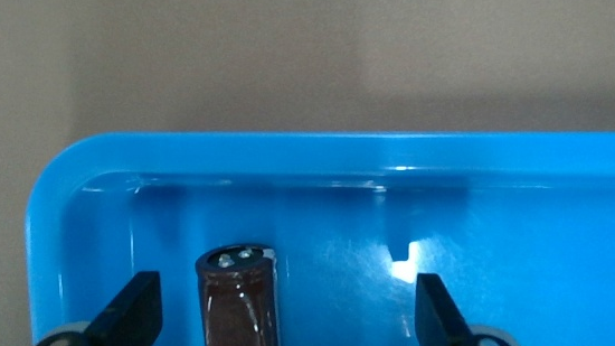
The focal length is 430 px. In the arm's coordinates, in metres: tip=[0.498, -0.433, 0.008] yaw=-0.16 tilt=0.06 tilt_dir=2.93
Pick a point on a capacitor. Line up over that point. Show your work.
Capacitor: at (242, 319)
Spot straight below the gripper: (292, 283)
Offset right in the image ≈ -0.015 m
Offset up in the image ≈ -0.002 m
Image right, in the arm's axes = (cos(yaw), sin(yaw)) = (cos(-0.16), sin(-0.16)) = (0.987, -0.159)
Image up, in the arm's axes = (-sin(yaw), cos(yaw)) = (0.159, 0.987)
Move = offset right * image right + offset up * image up = -0.015 * (0.987, -0.159) + (-0.002) * (0.159, 0.987) = (-0.015, 0.000) m
New position = tip + move = (0.498, -0.433) + (-0.015, 0.000) = (0.483, -0.433) m
Length of the move = sqrt((-0.015)^2 + 0.000^2) = 0.015 m
Lined up to begin with (within 0.02 m)? 0.015 < 0.02, so yes
